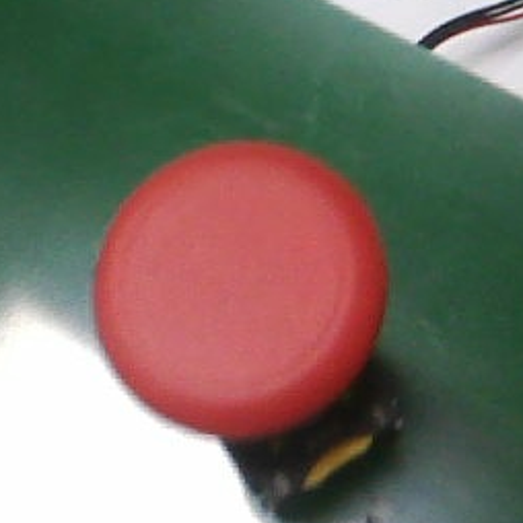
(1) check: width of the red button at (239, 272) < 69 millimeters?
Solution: yep
